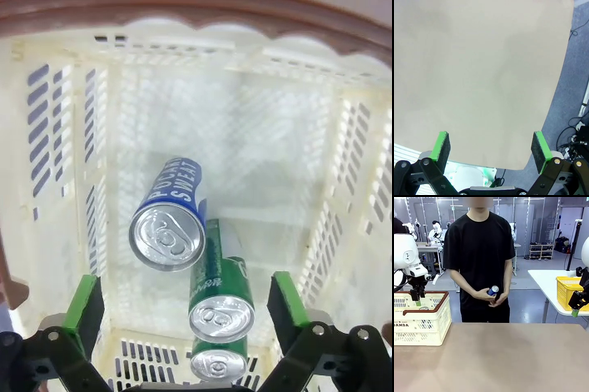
From the camera's point of view, is the point at (341, 342) or the point at (303, 184) farther away?
Answer:
The point at (303, 184).
Which has the larger distance to the camera, the point at (370, 236) or the point at (274, 223)?
Answer:
The more distant is the point at (274, 223).
Of the point at (114, 25) and the point at (204, 157), which is a longer way from the camera?
Answer:
The point at (204, 157) is deeper.
